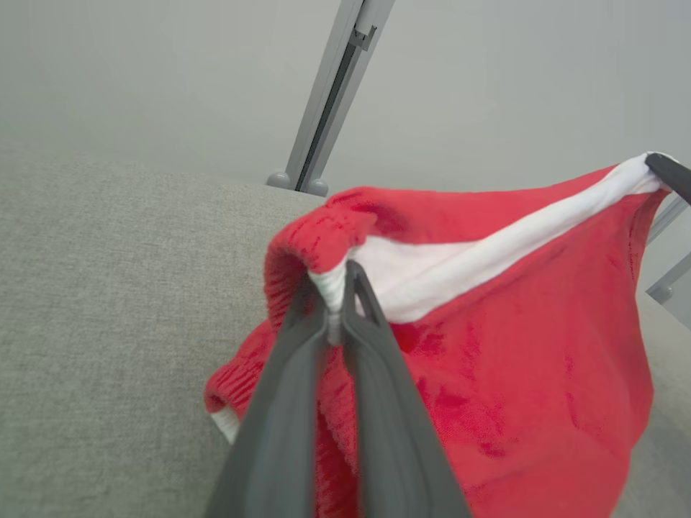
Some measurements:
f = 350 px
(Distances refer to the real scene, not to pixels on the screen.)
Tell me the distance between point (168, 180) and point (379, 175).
46.7cm
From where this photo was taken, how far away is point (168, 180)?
26.6cm
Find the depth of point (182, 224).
22.7cm
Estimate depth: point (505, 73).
59.1cm
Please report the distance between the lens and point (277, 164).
60.0cm
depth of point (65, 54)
42.3cm
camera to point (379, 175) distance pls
67.5cm
